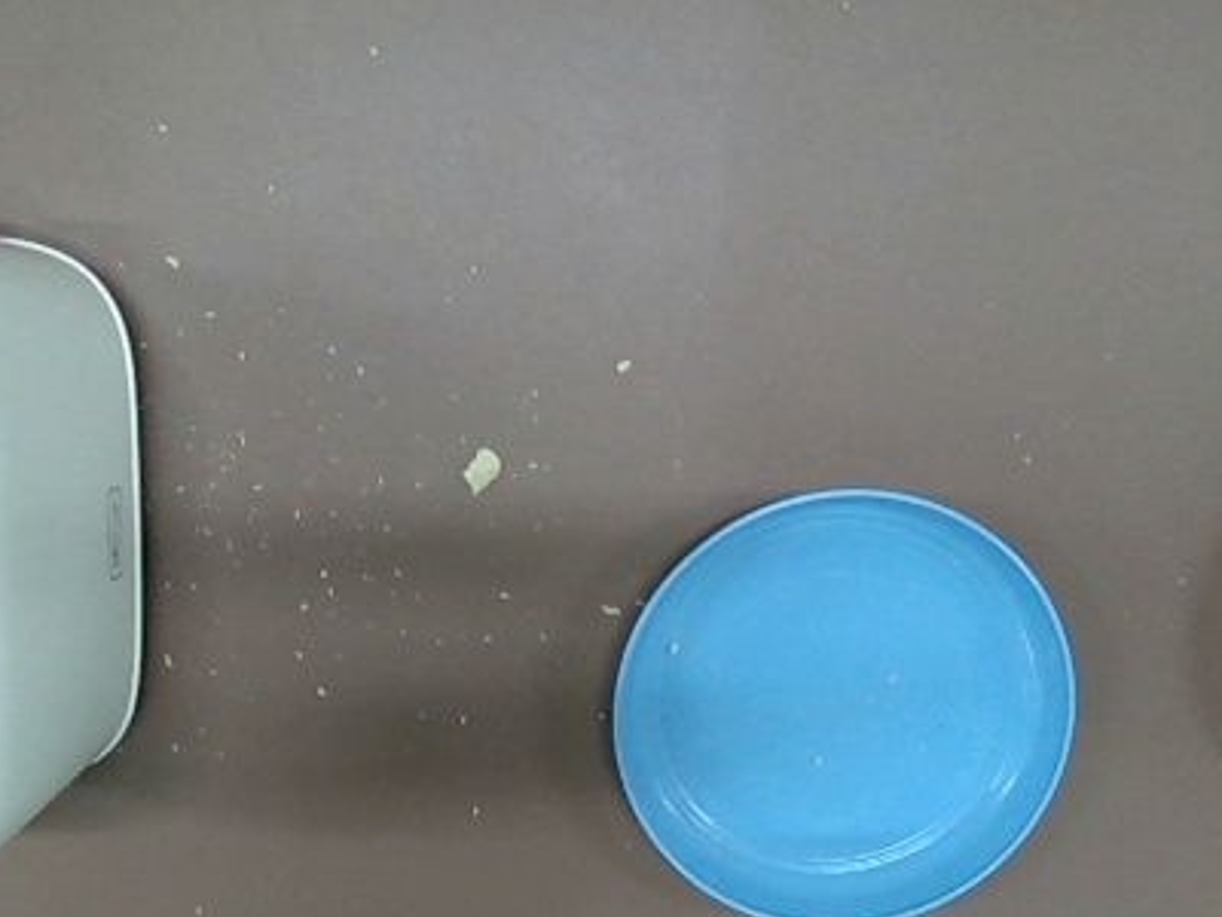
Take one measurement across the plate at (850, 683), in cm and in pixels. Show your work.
True span ≈ 19.8 cm
Opposite edges: (615, 709), (1073, 709)
Span in pixels = 1073 − 615 = 458 px
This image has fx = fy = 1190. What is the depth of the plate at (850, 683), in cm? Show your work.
Depth = focal length × true span / span in pixels = 1190 × 19.8 / 458 = 51.4 cm
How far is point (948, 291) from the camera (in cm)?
50.0
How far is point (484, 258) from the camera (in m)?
0.500
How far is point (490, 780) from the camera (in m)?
0.542
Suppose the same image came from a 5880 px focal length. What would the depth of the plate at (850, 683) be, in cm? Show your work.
Depth = focal length × true span / span in pixels = 5880 × 19.8 / 458 = 254.2 cm
